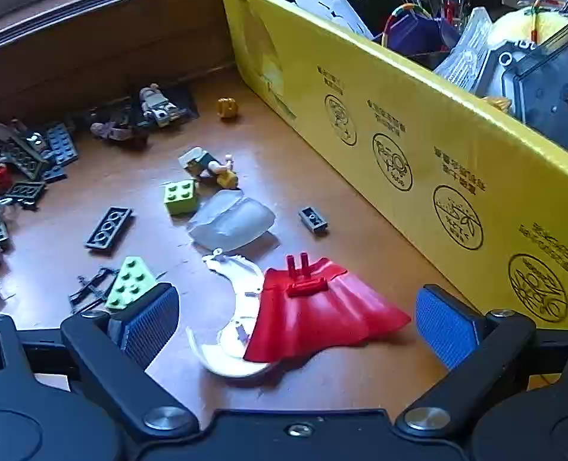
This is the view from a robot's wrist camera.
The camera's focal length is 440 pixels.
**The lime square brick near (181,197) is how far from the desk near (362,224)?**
About 97 mm

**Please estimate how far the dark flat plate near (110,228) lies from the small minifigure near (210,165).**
About 67 mm

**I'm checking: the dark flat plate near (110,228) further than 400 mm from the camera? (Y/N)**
N

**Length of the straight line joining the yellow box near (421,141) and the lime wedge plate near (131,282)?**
About 147 mm

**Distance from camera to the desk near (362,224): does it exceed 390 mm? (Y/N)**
N

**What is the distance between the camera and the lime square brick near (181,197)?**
About 235 mm

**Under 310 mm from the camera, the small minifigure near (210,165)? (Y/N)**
Y

